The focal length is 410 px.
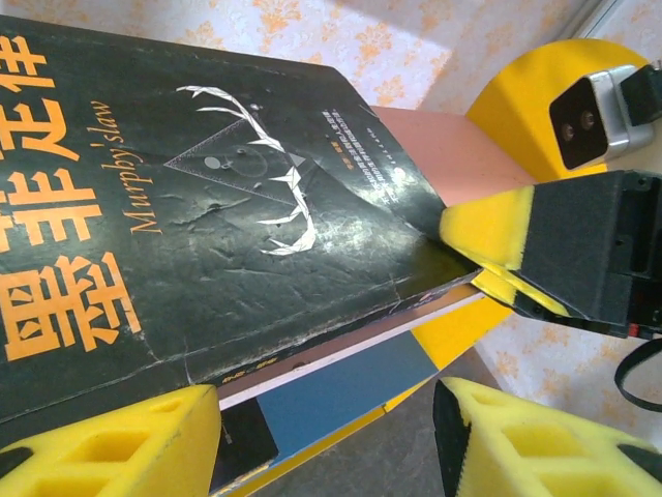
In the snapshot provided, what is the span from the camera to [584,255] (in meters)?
0.153

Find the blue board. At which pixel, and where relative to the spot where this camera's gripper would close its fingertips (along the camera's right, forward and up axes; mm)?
[352,383], offset (30, 386, -123)

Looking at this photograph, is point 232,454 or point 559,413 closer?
point 559,413

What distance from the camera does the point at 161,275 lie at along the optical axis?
0.368ft

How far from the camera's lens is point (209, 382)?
0.106 metres

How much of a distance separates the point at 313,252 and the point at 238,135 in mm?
58

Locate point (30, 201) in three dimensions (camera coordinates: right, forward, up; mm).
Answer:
(-78, 107, 13)

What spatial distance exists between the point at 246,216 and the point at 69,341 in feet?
0.210

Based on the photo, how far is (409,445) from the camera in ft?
2.045

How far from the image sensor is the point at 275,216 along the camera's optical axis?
14.5 centimetres

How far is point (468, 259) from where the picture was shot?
182 millimetres

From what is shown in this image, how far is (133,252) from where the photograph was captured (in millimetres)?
112

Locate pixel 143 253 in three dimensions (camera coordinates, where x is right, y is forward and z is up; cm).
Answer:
(-5.1, 11.3, -0.1)

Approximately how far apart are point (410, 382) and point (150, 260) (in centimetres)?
46.6

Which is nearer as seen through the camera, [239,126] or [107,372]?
[107,372]

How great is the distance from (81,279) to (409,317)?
148 millimetres

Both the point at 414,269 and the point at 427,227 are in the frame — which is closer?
the point at 414,269

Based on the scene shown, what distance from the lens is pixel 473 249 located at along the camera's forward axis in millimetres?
167
